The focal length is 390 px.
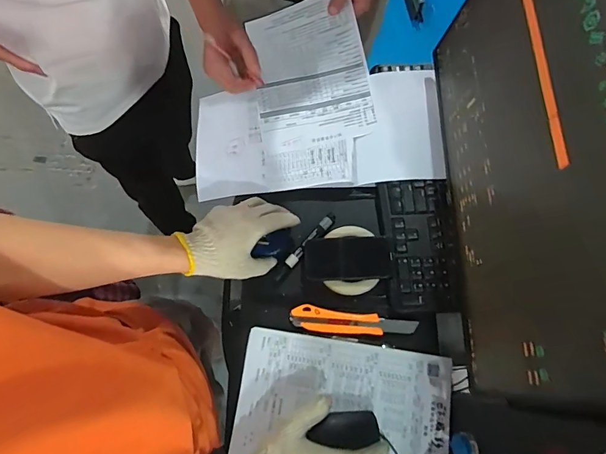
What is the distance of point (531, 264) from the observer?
596 millimetres

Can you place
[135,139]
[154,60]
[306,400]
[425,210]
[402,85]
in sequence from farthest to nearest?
[135,139] > [154,60] > [402,85] > [425,210] > [306,400]

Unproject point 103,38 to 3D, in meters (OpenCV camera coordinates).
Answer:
(-0.331, -0.314, 0.651)

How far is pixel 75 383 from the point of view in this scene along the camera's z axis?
31.0 centimetres

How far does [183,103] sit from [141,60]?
245 millimetres

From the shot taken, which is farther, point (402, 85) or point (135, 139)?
point (135, 139)

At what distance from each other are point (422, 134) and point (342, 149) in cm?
13.6

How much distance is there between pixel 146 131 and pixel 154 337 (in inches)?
24.18

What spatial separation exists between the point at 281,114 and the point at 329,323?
1.220ft

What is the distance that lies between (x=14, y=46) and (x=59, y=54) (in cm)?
6.0

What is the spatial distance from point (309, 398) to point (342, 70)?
0.56 metres

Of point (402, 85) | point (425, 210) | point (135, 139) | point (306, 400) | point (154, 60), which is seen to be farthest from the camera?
point (135, 139)

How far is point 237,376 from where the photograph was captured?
1.911 feet

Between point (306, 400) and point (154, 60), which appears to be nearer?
point (306, 400)

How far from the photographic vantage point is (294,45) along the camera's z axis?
748 millimetres

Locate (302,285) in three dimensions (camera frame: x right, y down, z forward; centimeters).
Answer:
(-0.1, 9.3, 62.3)

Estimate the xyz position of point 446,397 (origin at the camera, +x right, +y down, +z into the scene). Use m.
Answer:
(0.201, 0.239, 0.556)

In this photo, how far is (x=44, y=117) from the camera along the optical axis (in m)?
1.63

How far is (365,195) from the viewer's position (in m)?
0.66

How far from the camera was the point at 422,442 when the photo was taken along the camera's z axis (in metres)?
0.54

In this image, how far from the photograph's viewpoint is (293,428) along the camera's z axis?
50.5cm

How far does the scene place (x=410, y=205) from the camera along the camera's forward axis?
0.63 meters

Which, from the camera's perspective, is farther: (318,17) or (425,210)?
(318,17)
